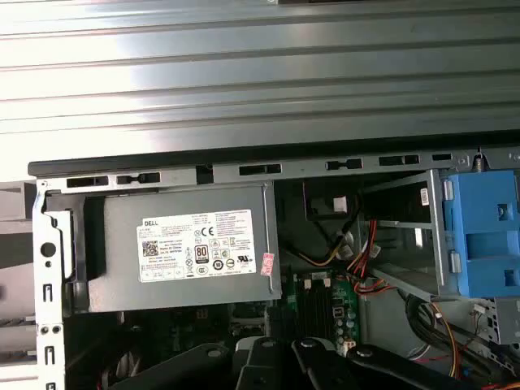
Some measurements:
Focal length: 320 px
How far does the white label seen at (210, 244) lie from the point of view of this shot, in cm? Approximately 21.5 centimeters.
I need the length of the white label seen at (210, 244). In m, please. Probably 0.076 meters.
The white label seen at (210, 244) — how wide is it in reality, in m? It measures about 0.042 meters.
